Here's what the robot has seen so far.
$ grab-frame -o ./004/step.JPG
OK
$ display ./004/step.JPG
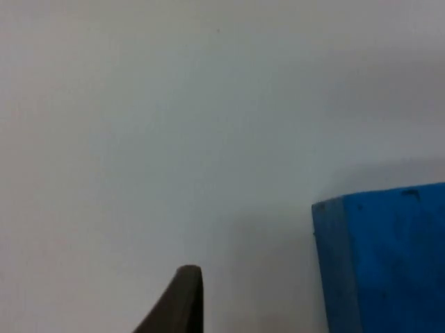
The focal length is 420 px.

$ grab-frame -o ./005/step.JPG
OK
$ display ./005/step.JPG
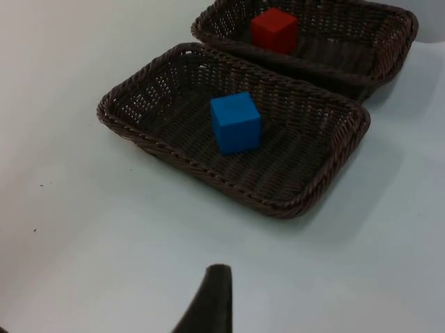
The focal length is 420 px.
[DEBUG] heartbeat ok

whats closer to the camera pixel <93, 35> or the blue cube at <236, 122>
the blue cube at <236, 122>
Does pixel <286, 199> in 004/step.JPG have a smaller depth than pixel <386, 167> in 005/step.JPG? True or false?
true
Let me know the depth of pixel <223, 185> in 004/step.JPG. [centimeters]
about 16.4 cm
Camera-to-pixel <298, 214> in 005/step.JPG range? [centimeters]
about 41.1 cm
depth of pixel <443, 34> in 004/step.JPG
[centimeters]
about 17.0 cm
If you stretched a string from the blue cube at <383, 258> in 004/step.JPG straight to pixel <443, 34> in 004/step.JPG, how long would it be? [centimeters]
about 10.9 cm
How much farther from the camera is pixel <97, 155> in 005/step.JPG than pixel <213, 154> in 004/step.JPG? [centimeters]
38.5 cm
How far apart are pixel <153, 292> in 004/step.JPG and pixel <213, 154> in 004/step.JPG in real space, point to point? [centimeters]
about 5.7 cm
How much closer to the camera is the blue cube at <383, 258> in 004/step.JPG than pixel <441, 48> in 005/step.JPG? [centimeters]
56.2 cm
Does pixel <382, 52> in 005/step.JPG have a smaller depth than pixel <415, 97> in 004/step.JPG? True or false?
false
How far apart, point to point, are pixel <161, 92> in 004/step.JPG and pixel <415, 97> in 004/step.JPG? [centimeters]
about 10.0 cm
